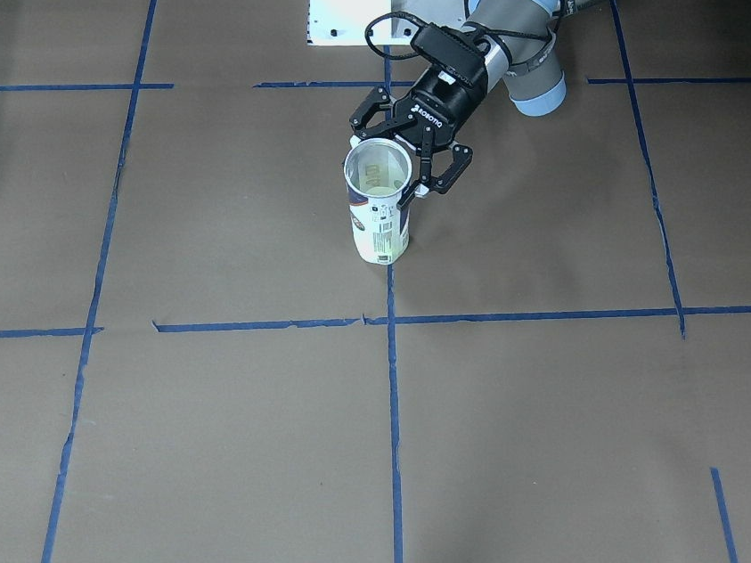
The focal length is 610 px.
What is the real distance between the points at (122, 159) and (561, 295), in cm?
67.5
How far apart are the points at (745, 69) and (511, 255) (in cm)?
54.7
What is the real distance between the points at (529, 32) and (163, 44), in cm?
62.6
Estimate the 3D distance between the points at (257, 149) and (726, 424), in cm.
76.0
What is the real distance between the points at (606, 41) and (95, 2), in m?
0.867
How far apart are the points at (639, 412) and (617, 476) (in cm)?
8.8
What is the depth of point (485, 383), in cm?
80.4
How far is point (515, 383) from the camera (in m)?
0.808
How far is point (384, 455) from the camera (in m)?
0.761
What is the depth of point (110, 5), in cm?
103.0
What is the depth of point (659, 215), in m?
0.920
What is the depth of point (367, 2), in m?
1.040
